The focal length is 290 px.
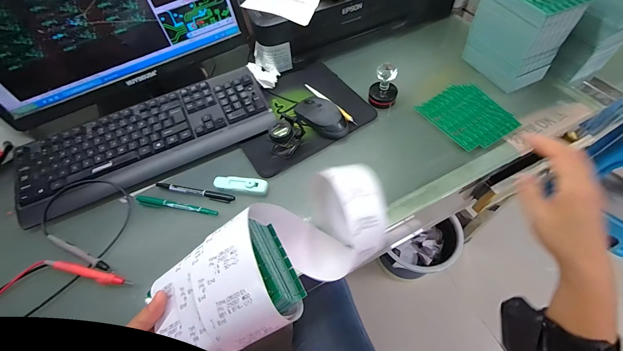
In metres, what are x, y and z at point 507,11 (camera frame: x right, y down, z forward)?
(0.333, -0.278, 0.490)

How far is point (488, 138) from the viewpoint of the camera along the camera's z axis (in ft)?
1.611

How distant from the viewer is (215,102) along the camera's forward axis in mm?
548

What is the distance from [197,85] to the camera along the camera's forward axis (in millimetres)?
572

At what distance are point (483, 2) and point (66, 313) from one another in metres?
0.835

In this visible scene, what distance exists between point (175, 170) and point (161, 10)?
27.6 cm

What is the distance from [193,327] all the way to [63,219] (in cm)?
36.9

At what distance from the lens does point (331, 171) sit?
354 millimetres

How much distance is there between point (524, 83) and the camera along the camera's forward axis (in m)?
0.559

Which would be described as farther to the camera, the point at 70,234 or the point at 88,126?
the point at 88,126

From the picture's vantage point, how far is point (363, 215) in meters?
0.325

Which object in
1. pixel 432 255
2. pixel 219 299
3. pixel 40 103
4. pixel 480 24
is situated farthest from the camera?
pixel 432 255

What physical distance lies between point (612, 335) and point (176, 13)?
72.1 centimetres

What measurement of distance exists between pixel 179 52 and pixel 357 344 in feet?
2.129

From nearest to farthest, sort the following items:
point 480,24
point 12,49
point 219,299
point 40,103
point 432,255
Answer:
point 219,299
point 12,49
point 40,103
point 480,24
point 432,255

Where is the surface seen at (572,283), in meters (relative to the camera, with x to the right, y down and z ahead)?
(0.266, 0.110, 0.294)

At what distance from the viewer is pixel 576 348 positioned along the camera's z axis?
28.7 cm

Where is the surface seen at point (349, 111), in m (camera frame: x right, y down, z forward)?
(0.072, -0.122, 0.555)

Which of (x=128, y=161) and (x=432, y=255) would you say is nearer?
(x=128, y=161)

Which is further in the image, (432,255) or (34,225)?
(432,255)

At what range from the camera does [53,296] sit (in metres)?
0.401

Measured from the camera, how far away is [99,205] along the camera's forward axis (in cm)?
47.7

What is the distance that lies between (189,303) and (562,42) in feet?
2.314
